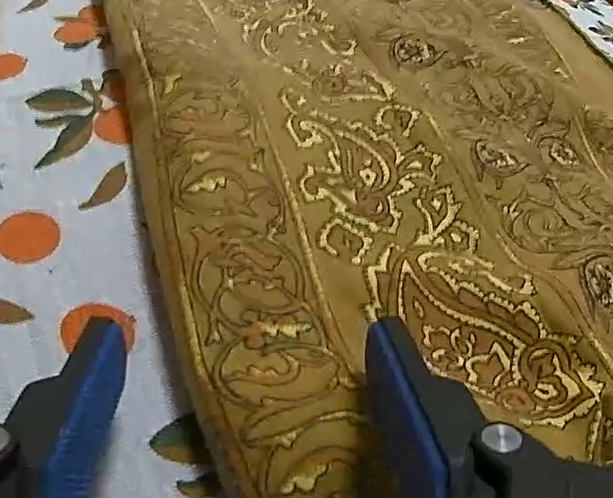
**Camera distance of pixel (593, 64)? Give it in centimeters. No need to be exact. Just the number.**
29

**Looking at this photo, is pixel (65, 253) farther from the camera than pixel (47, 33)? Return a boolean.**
false

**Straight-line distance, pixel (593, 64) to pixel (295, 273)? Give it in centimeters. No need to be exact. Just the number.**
25

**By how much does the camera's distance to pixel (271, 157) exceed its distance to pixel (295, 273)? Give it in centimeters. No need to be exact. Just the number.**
3

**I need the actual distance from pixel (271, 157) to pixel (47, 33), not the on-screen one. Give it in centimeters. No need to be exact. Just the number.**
13

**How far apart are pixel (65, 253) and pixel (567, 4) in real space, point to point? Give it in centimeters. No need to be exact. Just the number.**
45

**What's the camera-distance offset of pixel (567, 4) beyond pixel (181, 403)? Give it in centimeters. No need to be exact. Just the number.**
28

